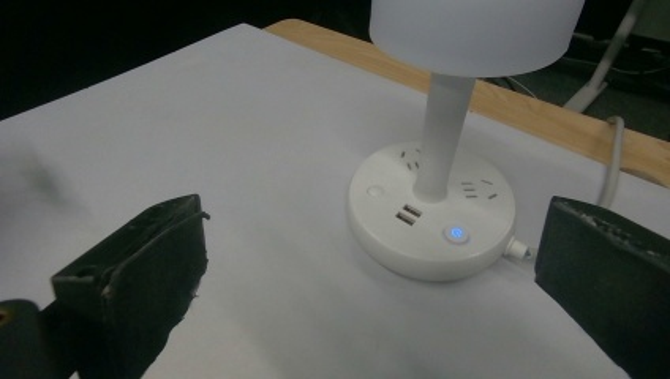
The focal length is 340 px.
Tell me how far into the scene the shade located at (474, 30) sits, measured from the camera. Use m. 0.130 meters
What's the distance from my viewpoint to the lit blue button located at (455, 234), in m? 0.217 meters
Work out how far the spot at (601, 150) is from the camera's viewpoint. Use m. 0.336 meters
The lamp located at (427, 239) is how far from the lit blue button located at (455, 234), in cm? 1.8 centimeters
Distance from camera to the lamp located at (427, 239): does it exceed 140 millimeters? yes
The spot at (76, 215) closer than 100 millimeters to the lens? no
